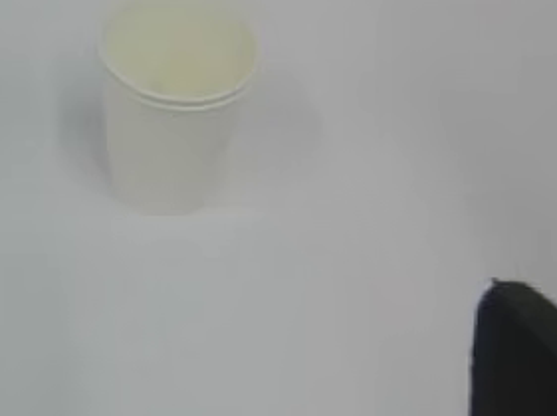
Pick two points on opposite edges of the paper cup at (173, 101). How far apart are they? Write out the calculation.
True size ≈ 5.8 cm
Opposite edges: (106, 79), (234, 122)
Apparent size = √((234 - 106)² + (122 - 79)²) = 135 px
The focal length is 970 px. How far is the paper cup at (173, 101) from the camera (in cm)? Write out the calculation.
Distance = focal length · true size / apparent size = 970 · 5.8 / 135 = 41.7 cm
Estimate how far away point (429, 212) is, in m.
0.48
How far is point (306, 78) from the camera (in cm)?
54.3
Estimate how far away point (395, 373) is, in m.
0.41
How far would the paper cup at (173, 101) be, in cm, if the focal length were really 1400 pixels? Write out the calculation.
Distance = focal length · true size / apparent size = 1400 · 5.8 / 135 = 60.1 cm
